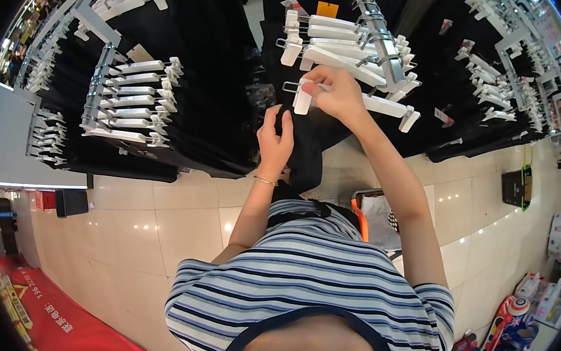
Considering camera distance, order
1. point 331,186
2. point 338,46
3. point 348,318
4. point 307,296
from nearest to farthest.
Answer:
point 348,318 → point 307,296 → point 338,46 → point 331,186

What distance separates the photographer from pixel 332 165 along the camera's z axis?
1543 mm

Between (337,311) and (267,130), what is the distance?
0.921 ft

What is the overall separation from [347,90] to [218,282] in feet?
0.955

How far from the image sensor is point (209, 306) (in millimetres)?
180

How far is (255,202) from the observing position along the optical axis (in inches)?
15.35

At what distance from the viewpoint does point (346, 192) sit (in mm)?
1502

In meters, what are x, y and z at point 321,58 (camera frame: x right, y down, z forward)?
(0.073, -0.212, 0.324)

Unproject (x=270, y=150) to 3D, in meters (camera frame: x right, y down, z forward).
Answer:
(-0.017, -0.043, 0.346)

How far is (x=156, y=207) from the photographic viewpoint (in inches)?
60.80

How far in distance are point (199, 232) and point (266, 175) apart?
137.6 cm

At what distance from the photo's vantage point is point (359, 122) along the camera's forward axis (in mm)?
257

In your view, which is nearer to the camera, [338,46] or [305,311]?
[305,311]

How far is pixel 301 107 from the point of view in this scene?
327mm

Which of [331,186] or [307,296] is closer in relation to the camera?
[307,296]

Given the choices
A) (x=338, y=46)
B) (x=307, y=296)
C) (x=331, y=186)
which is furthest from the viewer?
(x=331, y=186)

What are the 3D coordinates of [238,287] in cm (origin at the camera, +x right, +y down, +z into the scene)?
(-4.8, 12.7, 20.3)

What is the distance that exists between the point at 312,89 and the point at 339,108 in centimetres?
6.0

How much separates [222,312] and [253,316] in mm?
35

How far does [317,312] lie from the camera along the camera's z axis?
0.173 metres

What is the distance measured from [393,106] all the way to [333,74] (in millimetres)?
165

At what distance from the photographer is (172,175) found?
1.437 m

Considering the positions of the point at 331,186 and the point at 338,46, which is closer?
the point at 338,46
